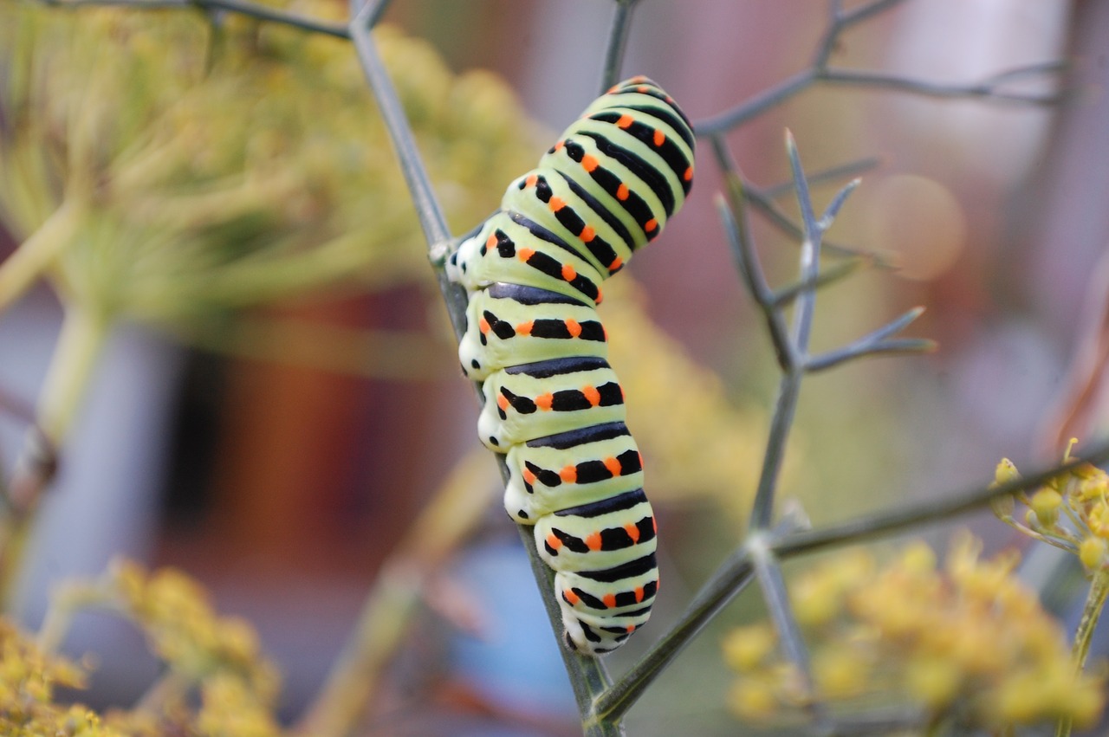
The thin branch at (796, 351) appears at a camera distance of 10 cm.
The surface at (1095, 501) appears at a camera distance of 9 cm.
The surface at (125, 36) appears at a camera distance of 15 cm.
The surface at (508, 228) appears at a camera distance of 12 cm.
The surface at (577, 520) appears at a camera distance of 11 cm.
